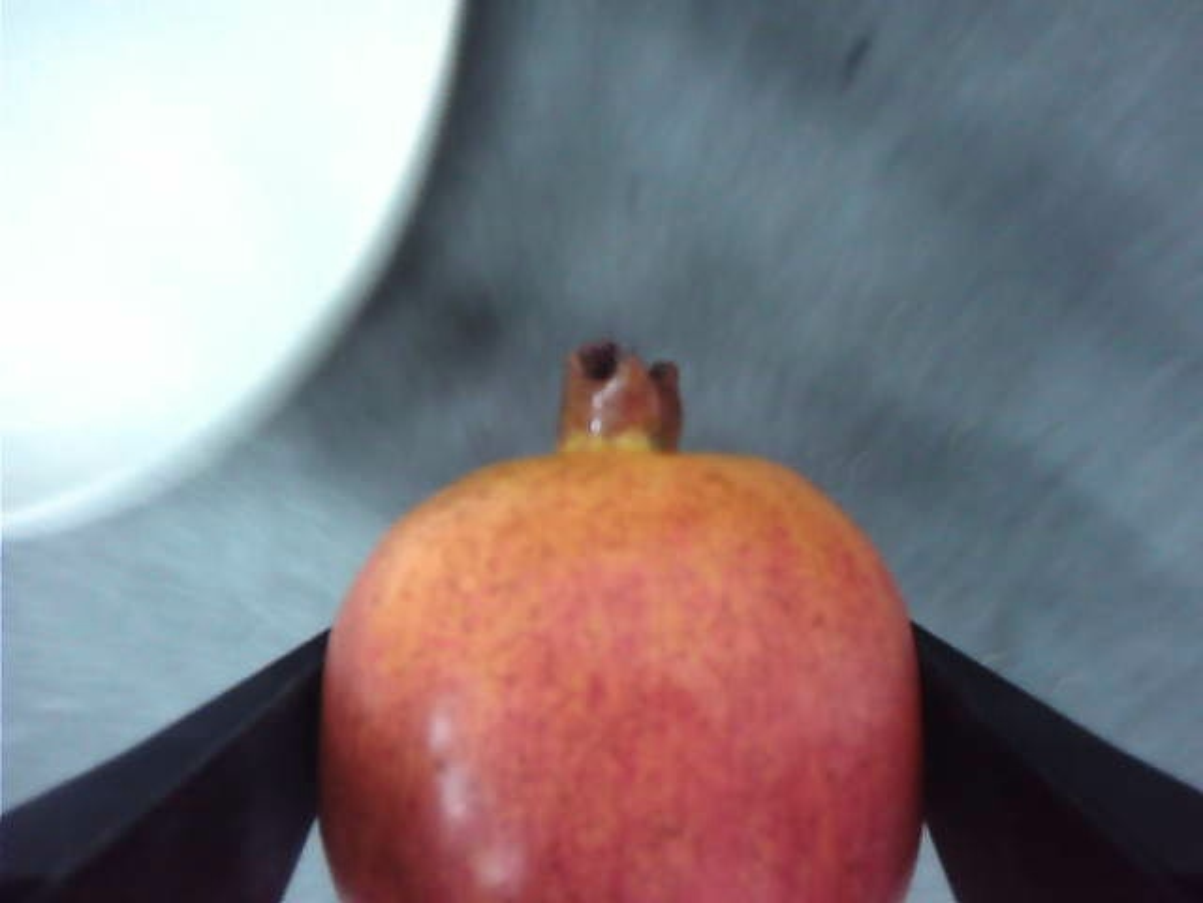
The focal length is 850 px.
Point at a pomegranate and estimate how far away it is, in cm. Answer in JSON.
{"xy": [621, 659], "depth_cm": 8.0}
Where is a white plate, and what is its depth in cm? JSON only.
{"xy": [171, 226], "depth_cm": 16.0}
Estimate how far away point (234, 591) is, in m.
0.174
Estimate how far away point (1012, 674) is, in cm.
17.3
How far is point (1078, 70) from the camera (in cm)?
15.2
